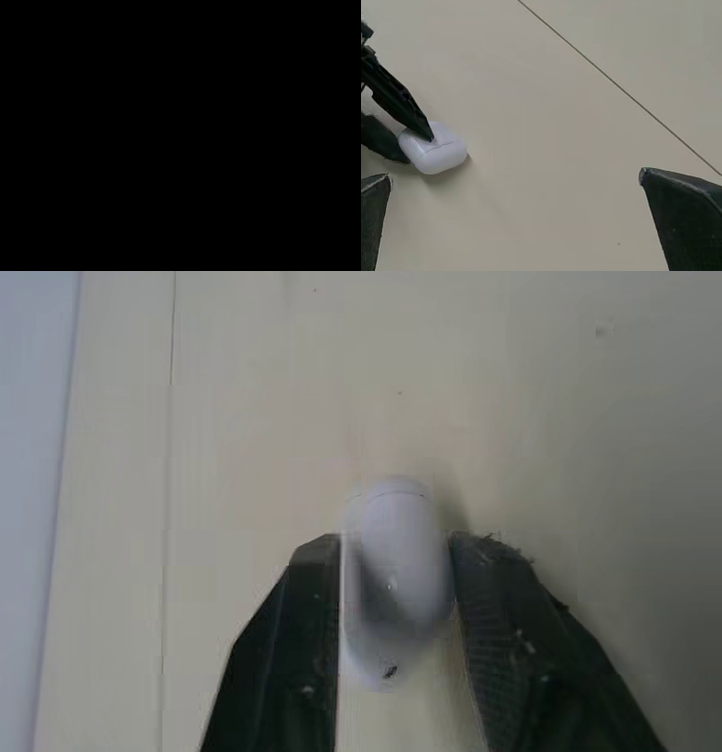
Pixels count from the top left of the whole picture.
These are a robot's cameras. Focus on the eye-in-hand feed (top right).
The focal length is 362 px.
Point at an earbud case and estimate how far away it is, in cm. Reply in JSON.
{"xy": [438, 153], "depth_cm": 26.7}
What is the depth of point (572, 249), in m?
0.24
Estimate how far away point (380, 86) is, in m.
0.26
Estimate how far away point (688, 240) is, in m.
0.08
